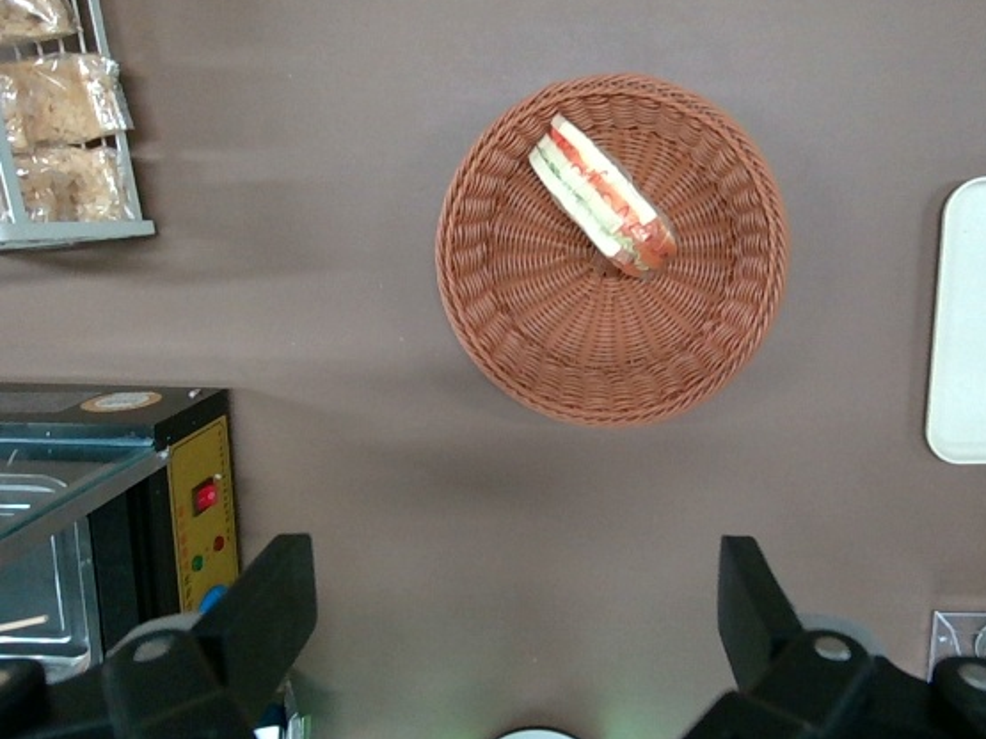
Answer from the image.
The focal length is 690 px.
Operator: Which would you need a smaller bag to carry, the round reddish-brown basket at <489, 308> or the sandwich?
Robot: The sandwich.
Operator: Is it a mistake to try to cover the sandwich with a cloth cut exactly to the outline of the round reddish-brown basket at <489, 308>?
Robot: No.
